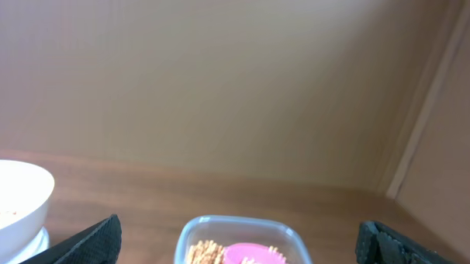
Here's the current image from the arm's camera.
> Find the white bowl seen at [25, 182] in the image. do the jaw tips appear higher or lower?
In the image, the jaw tips appear lower than the white bowl seen at [25, 182].
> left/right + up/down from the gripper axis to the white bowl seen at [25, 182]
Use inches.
It's 11.5 inches left and 4.7 inches down in the gripper's frame.
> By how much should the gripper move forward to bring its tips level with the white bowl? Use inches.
It's 8.1 inches.
